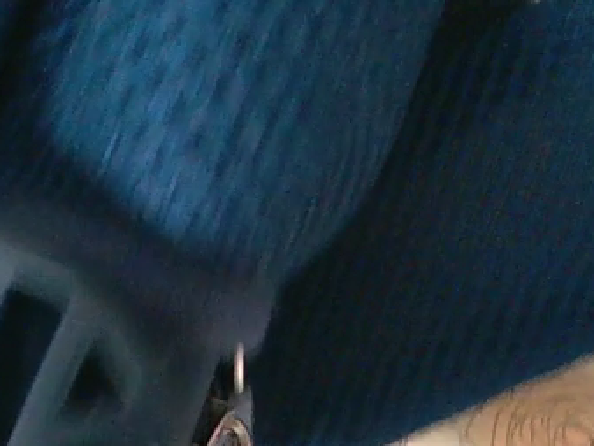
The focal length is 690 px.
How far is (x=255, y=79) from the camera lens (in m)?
0.077

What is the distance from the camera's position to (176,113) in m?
0.075

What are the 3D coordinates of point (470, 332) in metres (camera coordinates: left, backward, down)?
(-0.030, -0.121, 0.019)

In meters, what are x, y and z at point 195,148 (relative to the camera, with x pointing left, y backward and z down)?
(0.011, -0.075, -0.008)

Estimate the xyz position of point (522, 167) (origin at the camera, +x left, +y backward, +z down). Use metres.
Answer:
(-0.039, -0.124, -0.009)

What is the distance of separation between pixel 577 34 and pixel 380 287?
5.7 cm

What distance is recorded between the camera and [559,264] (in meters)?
0.122

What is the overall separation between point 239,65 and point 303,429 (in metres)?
0.068

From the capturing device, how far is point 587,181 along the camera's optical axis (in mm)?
123

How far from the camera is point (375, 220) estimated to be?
0.403 ft

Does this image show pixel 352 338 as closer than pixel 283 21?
No

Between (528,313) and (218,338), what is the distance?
0.066 meters

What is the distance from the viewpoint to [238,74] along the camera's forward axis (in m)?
0.076

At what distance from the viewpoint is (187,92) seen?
0.246 feet

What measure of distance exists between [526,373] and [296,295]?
4.2 cm

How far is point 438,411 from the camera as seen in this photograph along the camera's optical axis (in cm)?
12.0

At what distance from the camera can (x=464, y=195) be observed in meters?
0.124

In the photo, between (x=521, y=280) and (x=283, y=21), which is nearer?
(x=283, y=21)

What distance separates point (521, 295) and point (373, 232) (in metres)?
0.028
